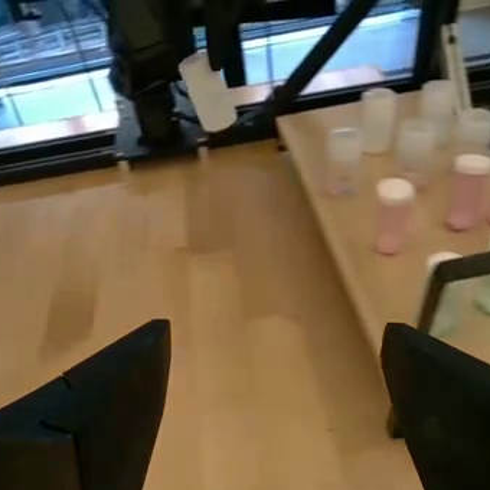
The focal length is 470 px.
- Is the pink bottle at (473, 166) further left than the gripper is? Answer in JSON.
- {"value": false}
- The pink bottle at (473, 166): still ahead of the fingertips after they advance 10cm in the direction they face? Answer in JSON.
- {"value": true}
